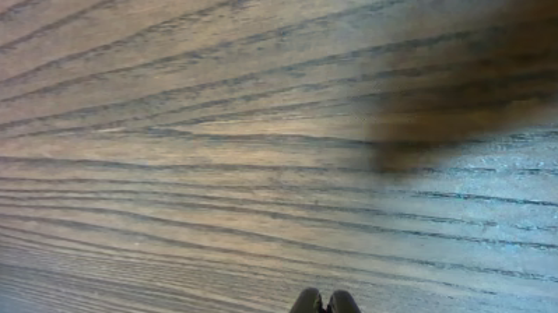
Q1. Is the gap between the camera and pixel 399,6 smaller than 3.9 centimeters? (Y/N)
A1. N

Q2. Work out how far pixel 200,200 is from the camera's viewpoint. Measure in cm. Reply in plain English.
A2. 14.1 centimeters or so.

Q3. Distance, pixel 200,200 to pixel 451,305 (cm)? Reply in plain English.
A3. It's about 7.8 centimeters.

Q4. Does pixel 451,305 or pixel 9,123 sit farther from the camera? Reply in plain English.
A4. The more distant is pixel 9,123.

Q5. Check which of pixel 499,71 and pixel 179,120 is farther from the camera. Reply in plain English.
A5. Pixel 179,120 lies farther out.

